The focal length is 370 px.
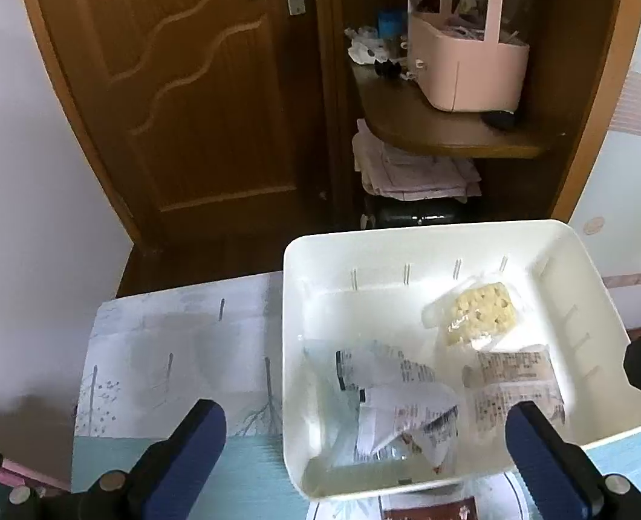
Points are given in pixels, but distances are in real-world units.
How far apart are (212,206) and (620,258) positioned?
1293 millimetres

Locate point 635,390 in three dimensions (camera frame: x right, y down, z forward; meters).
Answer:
(0.278, 0.109, 0.226)

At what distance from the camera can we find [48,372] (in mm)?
828

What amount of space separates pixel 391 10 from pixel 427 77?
1.307 feet

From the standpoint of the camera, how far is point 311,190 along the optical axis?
130.8 cm

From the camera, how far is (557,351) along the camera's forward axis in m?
0.338

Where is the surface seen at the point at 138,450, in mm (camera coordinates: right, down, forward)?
(-201, 194, 323)

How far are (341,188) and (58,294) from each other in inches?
39.06

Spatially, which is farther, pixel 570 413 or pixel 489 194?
pixel 489 194

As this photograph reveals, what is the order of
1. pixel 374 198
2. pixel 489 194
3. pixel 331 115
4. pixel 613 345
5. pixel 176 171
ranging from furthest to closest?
pixel 176 171 → pixel 331 115 → pixel 374 198 → pixel 489 194 → pixel 613 345

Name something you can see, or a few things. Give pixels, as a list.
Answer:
- crumpled clear wrapper (394, 402)
- white plastic bin (617, 374)

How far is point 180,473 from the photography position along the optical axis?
0.077 meters

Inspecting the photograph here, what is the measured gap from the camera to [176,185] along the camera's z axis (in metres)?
1.248

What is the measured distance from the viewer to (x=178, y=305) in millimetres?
441

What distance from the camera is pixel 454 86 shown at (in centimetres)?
55.6

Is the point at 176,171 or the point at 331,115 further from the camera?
the point at 176,171

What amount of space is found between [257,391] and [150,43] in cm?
101.3

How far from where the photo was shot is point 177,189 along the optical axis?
4.150ft
